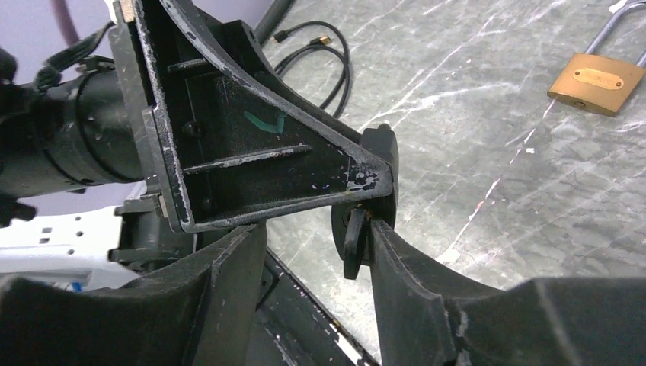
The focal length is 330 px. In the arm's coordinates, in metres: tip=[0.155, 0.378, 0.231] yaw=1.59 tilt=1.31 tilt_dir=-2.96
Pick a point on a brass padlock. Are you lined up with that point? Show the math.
Brass padlock: at (595, 84)
Going straight down, the gripper lands at: (316, 223)
Error right in the picture ≈ 0.161 m
Error up in the picture ≈ 0.152 m
Picture right, in the arm's axes = (cos(yaw), sin(yaw)) = (cos(1.59), sin(1.59)) = (-0.019, 1.000)
Picture up, in the arm's axes = (-sin(yaw), cos(yaw)) = (-1.000, -0.019)
Move = error right * picture right + error up * picture up = 0.161 * (-0.019, 1.000) + 0.152 * (-1.000, -0.019) = (-0.155, 0.158) m
Goal = tip + move = (0.155, 0.378) + (-0.155, 0.158) = (0.000, 0.536) m
Distance to move = sqrt((-0.155)^2 + 0.158^2) = 0.221 m
Lined up (within 0.02 m)? 0.221 >= 0.02, so no
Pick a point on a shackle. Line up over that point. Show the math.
Shackle: at (613, 20)
Going straight down, the gripper lands at: (316, 223)
Error right in the picture ≈ 0.192 m
Error up in the picture ≈ 0.218 m
Picture right, in the arm's axes = (cos(yaw), sin(yaw)) = (cos(1.59), sin(1.59)) = (-0.019, 1.000)
Picture up, in the arm's axes = (-sin(yaw), cos(yaw)) = (-1.000, -0.019)
Move = error right * picture right + error up * picture up = 0.192 * (-0.019, 1.000) + 0.218 * (-1.000, -0.019) = (-0.222, 0.188) m
Goal = tip + move = (0.155, 0.378) + (-0.222, 0.188) = (-0.067, 0.566) m
Distance to move = sqrt((-0.222)^2 + 0.188^2) = 0.291 m
Lined up already (within 0.02 m)? 0.291 >= 0.02, so no
